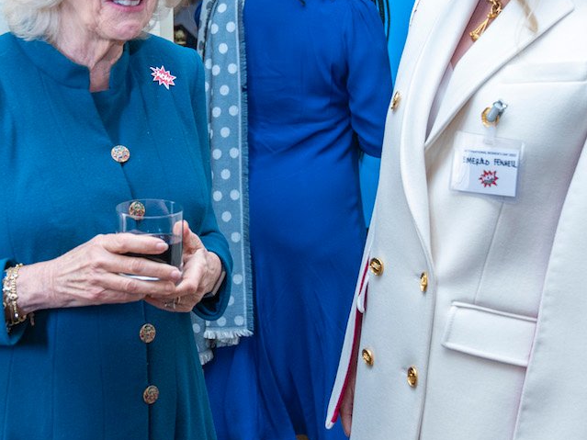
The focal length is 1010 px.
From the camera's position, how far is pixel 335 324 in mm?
2784

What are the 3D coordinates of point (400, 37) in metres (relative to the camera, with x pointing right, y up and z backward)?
(0.31, 0.52, -2.85)

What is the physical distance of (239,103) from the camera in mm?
2683

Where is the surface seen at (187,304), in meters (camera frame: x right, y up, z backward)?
(-0.15, -0.12, -1.45)

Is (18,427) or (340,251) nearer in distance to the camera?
(18,427)

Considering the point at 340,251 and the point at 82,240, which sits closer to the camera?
the point at 82,240

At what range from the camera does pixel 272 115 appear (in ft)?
8.91

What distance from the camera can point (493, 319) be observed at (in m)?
1.34

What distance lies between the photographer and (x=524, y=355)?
1325 millimetres

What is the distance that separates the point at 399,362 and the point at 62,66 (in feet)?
2.11

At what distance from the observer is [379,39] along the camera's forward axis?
269 cm

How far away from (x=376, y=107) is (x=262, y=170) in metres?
0.35

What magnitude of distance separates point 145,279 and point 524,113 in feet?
1.74

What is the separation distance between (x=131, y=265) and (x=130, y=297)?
58 mm

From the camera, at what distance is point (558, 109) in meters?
1.28

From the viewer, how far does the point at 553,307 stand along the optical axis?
50.7 inches

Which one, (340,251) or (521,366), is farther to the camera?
(340,251)

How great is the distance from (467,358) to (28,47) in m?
0.75

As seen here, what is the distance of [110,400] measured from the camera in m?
1.43

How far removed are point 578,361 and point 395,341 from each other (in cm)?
28

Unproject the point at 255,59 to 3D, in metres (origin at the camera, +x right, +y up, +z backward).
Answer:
(-0.10, 0.43, -2.69)
